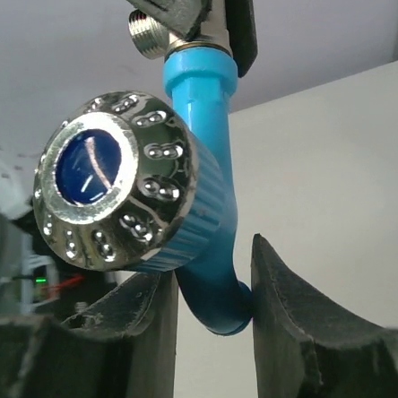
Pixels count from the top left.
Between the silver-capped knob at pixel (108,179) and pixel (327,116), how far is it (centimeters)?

70.8

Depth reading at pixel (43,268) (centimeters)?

57.1

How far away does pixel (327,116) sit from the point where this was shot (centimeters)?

72.3

